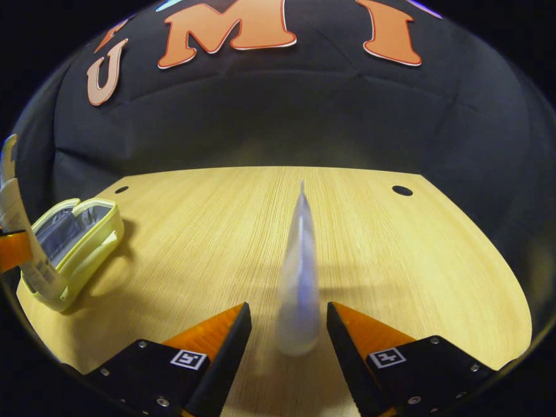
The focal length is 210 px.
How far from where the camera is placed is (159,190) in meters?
0.49

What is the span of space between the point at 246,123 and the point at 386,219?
412 mm

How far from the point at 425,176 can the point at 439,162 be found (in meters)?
0.08

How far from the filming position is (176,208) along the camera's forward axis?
1.334 ft

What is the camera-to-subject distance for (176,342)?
3.05 inches

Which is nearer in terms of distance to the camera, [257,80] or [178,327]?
[178,327]

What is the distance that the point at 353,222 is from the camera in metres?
0.33

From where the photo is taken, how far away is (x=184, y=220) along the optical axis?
366 mm

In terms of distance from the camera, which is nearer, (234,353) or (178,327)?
(234,353)

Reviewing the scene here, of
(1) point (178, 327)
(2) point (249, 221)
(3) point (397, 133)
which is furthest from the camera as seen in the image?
(3) point (397, 133)

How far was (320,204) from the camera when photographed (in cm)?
38.7

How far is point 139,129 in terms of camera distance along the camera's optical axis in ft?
1.55

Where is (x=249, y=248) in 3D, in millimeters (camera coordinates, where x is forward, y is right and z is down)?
(292, -43, 68)

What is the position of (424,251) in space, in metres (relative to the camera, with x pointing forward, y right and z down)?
(0.253, 0.234, 0.074)

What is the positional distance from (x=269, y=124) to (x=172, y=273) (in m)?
0.43

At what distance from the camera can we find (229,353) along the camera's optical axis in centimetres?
7.9

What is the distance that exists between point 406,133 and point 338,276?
0.47m

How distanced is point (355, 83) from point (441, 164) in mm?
386

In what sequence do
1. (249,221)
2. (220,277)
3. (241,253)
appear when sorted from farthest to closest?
(249,221)
(241,253)
(220,277)

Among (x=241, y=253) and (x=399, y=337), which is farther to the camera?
(x=241, y=253)

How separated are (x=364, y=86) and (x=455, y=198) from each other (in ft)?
1.62

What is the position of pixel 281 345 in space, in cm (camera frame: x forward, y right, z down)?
(15.6, 0.2, 15.4)

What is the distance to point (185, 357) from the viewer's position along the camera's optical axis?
61mm
